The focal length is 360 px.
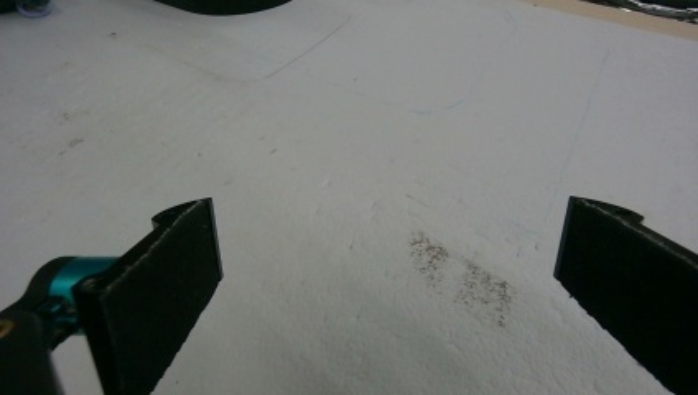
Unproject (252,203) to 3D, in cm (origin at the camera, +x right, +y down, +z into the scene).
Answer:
(-5.0, 0.3, 18.9)

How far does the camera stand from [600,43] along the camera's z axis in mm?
283

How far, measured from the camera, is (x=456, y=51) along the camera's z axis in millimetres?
280

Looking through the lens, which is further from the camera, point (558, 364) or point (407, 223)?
point (407, 223)

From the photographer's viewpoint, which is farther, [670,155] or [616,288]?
[670,155]

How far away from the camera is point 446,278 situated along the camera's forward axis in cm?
15.9

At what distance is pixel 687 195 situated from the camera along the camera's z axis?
7.28 inches

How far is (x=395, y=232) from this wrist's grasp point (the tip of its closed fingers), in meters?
0.07

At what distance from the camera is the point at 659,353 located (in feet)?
0.21

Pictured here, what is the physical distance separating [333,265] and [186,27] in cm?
27.6

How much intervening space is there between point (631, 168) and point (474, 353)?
145 millimetres

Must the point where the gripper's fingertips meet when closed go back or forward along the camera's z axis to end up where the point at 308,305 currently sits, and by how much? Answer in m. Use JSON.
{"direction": "forward", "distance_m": 0.040}

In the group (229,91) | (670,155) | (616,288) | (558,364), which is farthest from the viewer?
(229,91)

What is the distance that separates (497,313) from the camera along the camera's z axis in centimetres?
14.8

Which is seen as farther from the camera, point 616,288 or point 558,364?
point 558,364

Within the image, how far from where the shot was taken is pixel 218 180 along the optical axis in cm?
20.0

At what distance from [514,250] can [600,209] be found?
0.319ft

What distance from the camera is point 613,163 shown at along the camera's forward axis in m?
0.20

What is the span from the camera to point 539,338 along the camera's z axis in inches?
5.56

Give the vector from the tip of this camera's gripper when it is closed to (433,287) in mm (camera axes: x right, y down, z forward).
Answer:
(28, 33, 44)

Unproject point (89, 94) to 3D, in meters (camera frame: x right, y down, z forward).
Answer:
(-0.187, -0.074, 0.256)

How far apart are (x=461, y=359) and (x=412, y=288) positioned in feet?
0.11

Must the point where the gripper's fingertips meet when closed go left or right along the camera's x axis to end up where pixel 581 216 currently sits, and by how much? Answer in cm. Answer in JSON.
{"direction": "right", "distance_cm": 4.3}

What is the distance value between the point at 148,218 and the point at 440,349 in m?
0.15

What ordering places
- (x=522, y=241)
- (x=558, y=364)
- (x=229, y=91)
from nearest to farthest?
(x=558, y=364), (x=522, y=241), (x=229, y=91)

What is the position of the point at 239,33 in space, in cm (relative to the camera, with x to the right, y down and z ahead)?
(-9.4, -14.1, 30.8)

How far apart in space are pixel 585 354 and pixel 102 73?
34.9 cm
